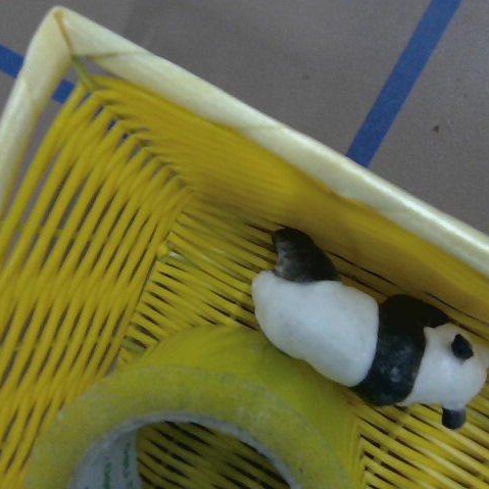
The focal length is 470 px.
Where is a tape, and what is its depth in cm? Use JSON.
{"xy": [219, 377], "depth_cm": 14.1}
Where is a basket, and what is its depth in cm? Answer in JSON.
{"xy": [112, 241], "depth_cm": 17.0}
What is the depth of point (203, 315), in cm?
19.2
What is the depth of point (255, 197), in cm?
16.4
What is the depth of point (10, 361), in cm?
16.5
